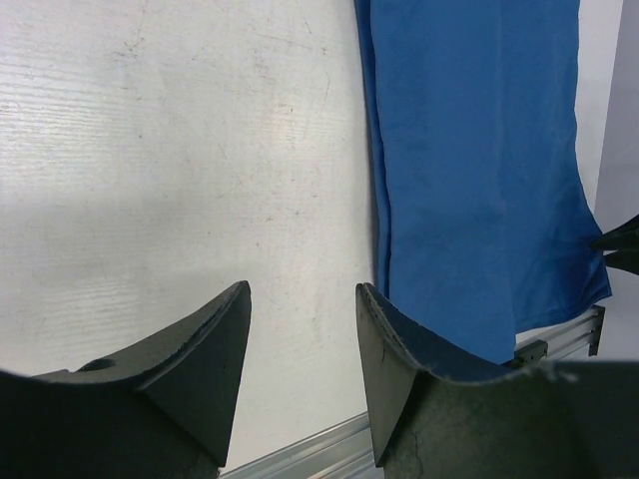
Pixel <352, 18> is less than 40 centimeters from camera, true?
Answer:
Yes.
If you measured straight from pixel <352, 18> to pixel <216, 269> with a ruler, what would you get in centimetres? Tell me briefly.
Answer:
Around 21.5 centimeters.
Pixel <248, 360> vs pixel <214, 409>: is the first one farther from the camera?
Answer:
Yes.
Estimate the distance between the camera and pixel <146, 132>. Use centimetres. Tell me briefly.
Answer:
22.5 centimeters.
Less than 30 centimeters from the camera: is that where pixel <606, 292> is?
Answer:
No.
For this image, determine the depth of pixel <127, 239>. Use centimetres. Answer in a sentence.
Answer:
It's about 22.7 centimeters away.
Pixel <216, 269> closer than 20 centimeters to the lens?
Answer:
No.
how far apart pixel <127, 239> and pixel <248, 360>
Use centimetres. Answer in a sentence.
Answer:
That's roughly 12.3 centimeters.
